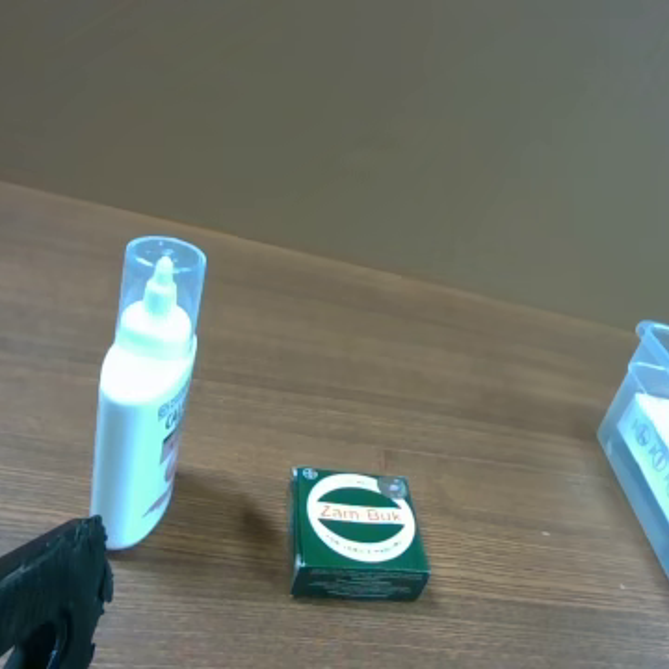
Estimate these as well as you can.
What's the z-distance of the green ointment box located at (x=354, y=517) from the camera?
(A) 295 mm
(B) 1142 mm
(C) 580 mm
(A) 295 mm

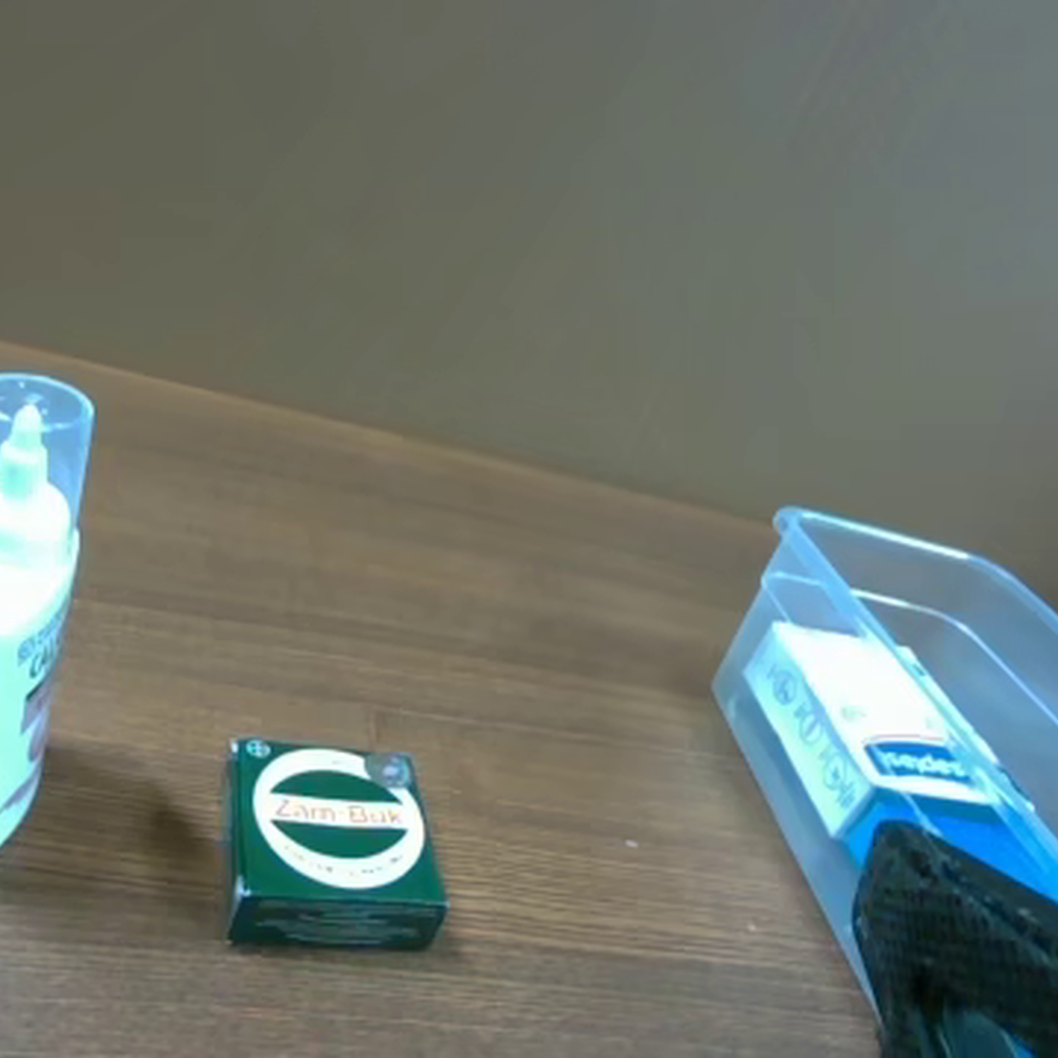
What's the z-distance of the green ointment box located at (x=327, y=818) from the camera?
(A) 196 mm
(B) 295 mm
(B) 295 mm

